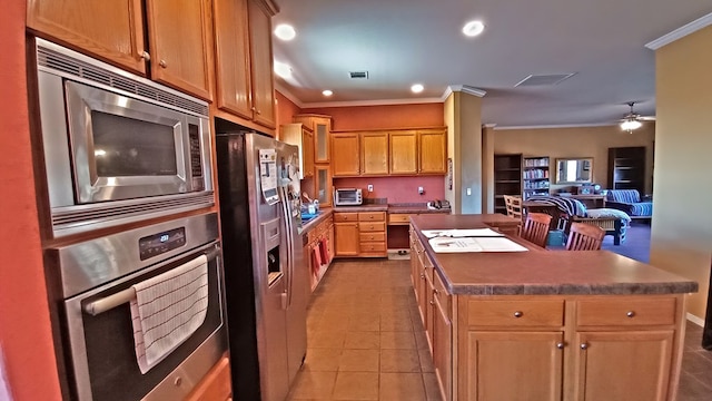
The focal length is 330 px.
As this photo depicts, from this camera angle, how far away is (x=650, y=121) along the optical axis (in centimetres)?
928

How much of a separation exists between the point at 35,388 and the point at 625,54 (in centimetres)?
528

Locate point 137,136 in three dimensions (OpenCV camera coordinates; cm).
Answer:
(-70, -20, 107)

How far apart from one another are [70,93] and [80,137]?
4.3 inches

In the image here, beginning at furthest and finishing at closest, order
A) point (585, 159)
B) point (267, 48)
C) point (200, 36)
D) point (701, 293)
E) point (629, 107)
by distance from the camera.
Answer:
point (585, 159) > point (629, 107) > point (701, 293) > point (267, 48) > point (200, 36)

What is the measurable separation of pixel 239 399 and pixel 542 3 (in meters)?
3.46

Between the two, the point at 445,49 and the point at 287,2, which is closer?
the point at 287,2

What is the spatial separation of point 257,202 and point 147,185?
70 centimetres

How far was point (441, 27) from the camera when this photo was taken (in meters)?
3.02

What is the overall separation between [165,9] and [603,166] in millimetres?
11921

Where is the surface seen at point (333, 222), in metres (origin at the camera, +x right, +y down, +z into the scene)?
(-0.37, 0.36, 5.49)

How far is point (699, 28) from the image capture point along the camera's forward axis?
302 cm

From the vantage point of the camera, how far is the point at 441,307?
6.35 ft

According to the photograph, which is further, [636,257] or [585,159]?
[585,159]

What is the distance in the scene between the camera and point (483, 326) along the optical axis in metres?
1.60

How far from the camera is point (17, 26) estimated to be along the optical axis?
657 mm

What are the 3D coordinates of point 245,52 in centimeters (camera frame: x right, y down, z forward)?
(-66, -88, 200)

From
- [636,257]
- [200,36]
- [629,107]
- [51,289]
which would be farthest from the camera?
[629,107]

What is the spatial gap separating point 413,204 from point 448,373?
4.53m

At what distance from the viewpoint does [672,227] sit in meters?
3.34

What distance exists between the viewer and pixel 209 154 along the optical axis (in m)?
1.51

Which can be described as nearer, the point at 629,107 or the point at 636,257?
the point at 636,257

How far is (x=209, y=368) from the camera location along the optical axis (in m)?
1.46
